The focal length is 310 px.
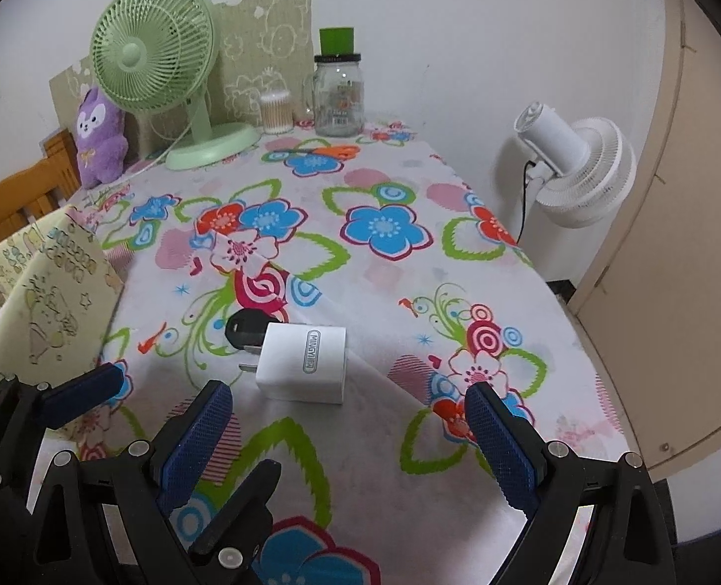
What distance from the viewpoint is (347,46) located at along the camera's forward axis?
33.8cm

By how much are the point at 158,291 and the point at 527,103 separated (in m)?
0.798

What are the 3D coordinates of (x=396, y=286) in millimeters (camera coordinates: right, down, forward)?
(26, -4, 220)

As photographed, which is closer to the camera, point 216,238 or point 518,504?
point 518,504

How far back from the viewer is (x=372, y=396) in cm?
16.4

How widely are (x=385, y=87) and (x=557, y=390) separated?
1.933 feet

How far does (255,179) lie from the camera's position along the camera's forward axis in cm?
34.1

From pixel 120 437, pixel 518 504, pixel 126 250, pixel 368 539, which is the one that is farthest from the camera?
pixel 126 250

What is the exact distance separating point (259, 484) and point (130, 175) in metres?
0.571

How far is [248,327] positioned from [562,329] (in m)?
0.227

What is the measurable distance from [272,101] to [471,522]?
0.573 meters

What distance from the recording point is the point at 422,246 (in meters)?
0.252

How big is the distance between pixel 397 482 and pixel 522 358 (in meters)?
0.113

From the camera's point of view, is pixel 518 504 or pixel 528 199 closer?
pixel 518 504

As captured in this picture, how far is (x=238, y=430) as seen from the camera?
14.6 cm

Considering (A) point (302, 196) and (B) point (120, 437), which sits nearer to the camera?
(B) point (120, 437)

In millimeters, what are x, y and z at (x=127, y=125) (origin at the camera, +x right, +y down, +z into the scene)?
(-475, -351, 420)

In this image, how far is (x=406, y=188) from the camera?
322 mm

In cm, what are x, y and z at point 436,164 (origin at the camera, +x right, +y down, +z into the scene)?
(10.3, -17.1, 37.4)

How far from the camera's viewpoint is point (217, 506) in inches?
4.52

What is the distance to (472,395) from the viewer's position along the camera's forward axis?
106 millimetres

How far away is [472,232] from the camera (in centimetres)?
27.0

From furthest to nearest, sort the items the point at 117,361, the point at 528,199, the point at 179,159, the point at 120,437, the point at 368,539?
1. the point at 528,199
2. the point at 179,159
3. the point at 117,361
4. the point at 120,437
5. the point at 368,539
